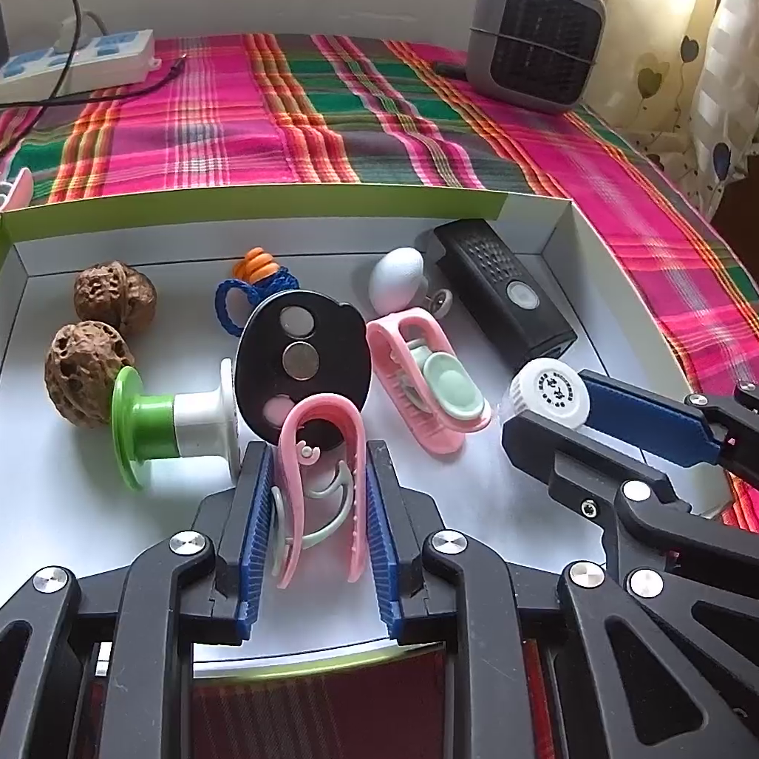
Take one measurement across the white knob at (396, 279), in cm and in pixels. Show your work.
Physical size ≈ 2.0 cm
Opposite edges: (368, 288), (424, 272)
Size in pixels = sqrt((424 - 368)^2 + (288 - 272)^2) = 58 px
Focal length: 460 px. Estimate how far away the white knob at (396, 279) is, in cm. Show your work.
Depth = focal length * physical size / size in pixels = 460 * 2.0 / 58 = 15.9 cm
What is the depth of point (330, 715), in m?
0.090
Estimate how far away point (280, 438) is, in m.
0.111
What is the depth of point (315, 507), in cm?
12.0
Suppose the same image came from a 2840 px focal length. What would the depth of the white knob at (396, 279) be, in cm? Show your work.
Depth = focal length * physical size / size in pixels = 2840 * 2.0 / 58 = 97.9 cm
